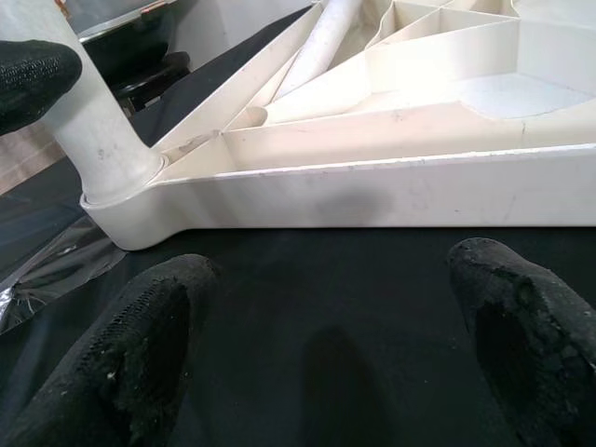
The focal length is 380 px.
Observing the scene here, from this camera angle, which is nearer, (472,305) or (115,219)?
(472,305)

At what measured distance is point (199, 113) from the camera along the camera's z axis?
0.937ft

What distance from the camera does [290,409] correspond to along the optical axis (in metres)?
0.130

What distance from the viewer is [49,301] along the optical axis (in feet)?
0.714

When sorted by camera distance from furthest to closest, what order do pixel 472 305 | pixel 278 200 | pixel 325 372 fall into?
1. pixel 278 200
2. pixel 325 372
3. pixel 472 305

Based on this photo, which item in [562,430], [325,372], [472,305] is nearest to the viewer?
[562,430]

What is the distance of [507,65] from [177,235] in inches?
10.31

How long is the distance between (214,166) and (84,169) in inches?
2.90

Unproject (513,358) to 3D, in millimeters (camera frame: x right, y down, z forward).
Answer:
(41, 26, 71)

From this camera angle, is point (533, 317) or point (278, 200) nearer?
point (533, 317)

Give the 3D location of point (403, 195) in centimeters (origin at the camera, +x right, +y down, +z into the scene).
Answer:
(4.7, -1.1, 16.8)

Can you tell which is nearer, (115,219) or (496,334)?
(496,334)

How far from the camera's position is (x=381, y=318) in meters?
0.148

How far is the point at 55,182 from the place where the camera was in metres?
0.387

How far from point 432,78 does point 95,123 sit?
0.237 meters

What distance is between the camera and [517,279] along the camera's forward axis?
72 millimetres

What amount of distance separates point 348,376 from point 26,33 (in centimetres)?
19.8

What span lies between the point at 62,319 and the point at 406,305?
0.177 meters

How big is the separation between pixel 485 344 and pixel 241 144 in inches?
7.61

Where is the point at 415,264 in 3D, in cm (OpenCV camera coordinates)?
(5.1, 1.9, 16.3)

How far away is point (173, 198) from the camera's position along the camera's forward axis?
221 millimetres

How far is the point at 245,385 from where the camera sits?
14.2cm

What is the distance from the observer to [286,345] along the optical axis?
15.1 centimetres
